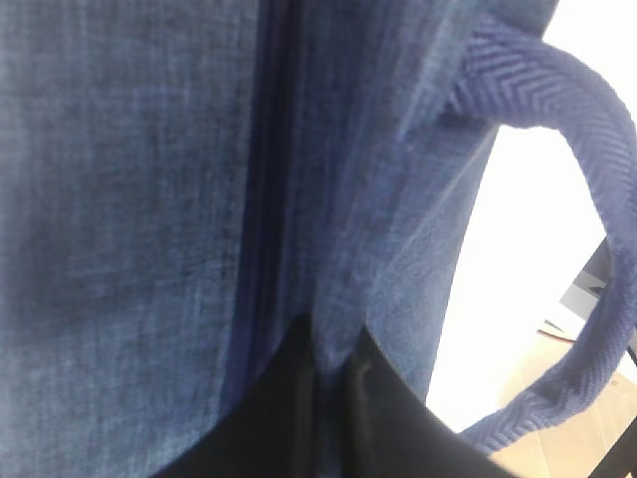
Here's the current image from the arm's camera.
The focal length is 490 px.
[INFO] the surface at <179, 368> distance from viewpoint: 11.2 centimetres
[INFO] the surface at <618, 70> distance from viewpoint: 24.0 centimetres
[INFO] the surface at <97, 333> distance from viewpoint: 9.7 centimetres
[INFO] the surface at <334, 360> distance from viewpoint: 9.5 centimetres
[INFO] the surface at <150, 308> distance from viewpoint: 10.2 centimetres
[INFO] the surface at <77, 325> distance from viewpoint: 9.3 centimetres
